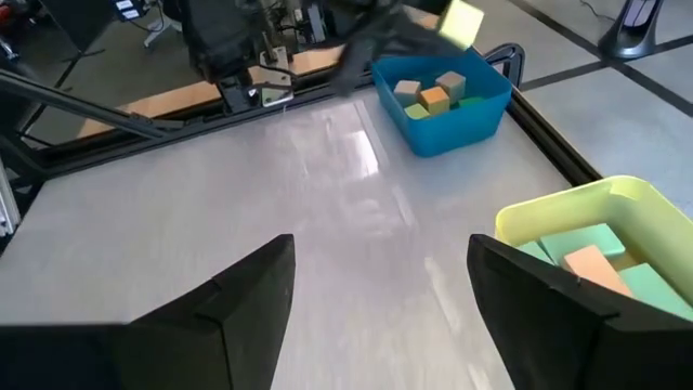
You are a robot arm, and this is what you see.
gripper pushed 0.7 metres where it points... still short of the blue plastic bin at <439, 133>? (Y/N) N
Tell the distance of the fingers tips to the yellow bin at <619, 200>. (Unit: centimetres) Around 29.6 centimetres
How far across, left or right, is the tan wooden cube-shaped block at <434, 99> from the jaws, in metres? Right by 0.107 metres
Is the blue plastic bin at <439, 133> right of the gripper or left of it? Right
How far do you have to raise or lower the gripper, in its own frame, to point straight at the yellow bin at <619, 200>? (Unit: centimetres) Down by 5.5 centimetres
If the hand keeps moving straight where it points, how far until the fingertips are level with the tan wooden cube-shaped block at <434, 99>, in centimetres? Around 38.0 centimetres
